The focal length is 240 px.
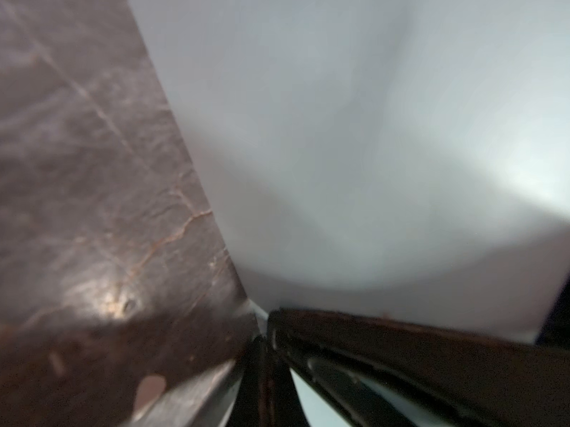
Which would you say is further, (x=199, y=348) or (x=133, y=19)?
(x=199, y=348)

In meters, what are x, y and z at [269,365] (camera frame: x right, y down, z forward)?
(-0.005, 0.045, 0.076)

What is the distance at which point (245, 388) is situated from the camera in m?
0.068

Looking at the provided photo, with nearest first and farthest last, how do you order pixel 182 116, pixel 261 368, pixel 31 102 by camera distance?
pixel 31 102
pixel 182 116
pixel 261 368

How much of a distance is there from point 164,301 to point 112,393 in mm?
20

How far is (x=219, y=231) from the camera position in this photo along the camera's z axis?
7.2 cm

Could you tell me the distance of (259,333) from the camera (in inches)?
3.90

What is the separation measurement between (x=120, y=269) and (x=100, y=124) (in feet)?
0.089

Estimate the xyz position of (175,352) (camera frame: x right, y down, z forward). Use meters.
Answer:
(-0.030, 0.035, 0.063)

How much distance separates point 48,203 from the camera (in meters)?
0.037

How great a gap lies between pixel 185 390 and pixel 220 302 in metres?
0.024

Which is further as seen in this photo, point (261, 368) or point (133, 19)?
point (261, 368)

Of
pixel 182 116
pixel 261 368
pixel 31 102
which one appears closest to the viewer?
pixel 31 102

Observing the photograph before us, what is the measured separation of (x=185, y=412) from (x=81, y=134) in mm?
74

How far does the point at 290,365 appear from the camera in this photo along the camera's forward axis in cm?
7.8

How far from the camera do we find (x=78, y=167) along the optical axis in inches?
1.57

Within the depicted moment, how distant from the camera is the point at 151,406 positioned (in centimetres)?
5.8

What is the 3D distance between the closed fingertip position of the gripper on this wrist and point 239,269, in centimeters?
3.5

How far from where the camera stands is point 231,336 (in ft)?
0.272

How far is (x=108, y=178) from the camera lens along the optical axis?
4.4 centimetres

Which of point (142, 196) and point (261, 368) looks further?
point (261, 368)

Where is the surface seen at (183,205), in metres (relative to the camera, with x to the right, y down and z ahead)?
(-0.026, -0.002, 0.060)

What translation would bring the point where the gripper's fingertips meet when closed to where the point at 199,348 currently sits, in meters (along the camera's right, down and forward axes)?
(-0.018, -0.012, -0.025)

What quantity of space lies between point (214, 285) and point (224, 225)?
1.8cm
